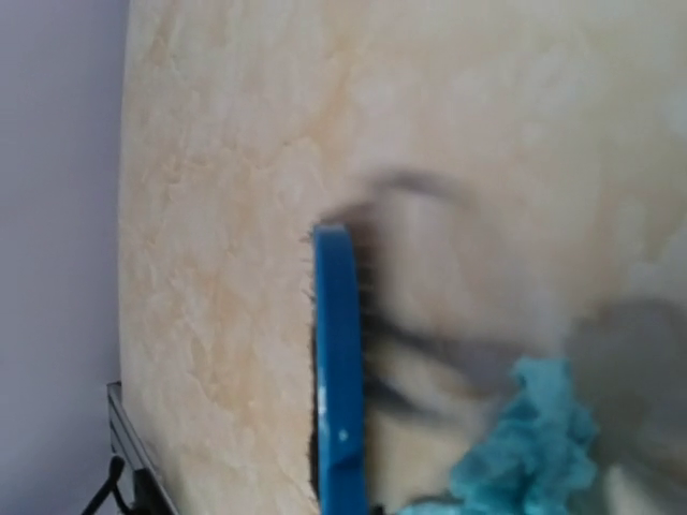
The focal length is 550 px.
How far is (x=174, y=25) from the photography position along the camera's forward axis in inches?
11.45

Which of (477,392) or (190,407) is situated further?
(190,407)

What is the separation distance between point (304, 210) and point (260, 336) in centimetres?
6.1

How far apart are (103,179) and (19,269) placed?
0.101 metres

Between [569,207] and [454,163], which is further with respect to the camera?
[454,163]

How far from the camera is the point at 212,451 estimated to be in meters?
0.277

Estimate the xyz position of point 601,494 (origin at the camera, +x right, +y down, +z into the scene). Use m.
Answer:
(0.054, 0.048, 0.100)

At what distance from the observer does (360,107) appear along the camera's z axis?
0.158m

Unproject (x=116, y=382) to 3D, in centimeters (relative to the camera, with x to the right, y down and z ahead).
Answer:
(-21.4, 12.0, 49.9)

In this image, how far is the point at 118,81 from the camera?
1.347ft

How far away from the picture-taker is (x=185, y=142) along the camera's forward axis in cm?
28.1

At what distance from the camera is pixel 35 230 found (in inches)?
16.02

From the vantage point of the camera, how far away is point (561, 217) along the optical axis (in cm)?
10.6

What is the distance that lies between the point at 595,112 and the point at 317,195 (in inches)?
3.91

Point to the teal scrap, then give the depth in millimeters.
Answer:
(531, 452), 104 millimeters

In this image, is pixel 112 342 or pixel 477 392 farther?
pixel 112 342

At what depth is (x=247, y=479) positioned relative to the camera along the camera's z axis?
0.241 m

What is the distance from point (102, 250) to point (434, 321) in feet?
1.243
